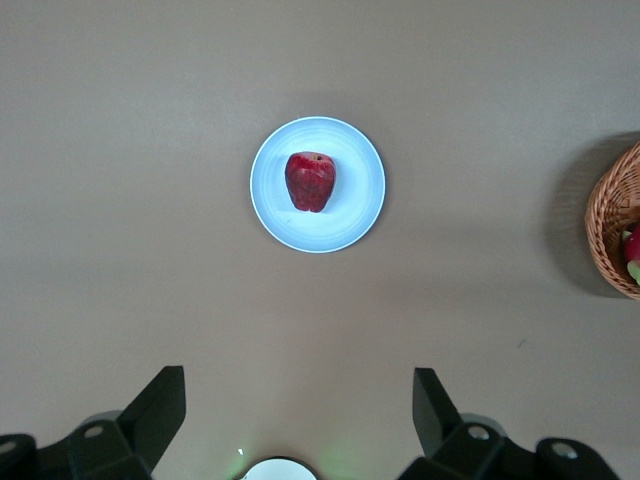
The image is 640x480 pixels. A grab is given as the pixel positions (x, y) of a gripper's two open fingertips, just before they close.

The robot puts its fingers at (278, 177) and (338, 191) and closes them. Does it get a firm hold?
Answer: Yes

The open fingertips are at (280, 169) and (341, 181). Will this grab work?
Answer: Yes

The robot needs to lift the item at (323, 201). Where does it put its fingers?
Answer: [[281, 184], [341, 183]]

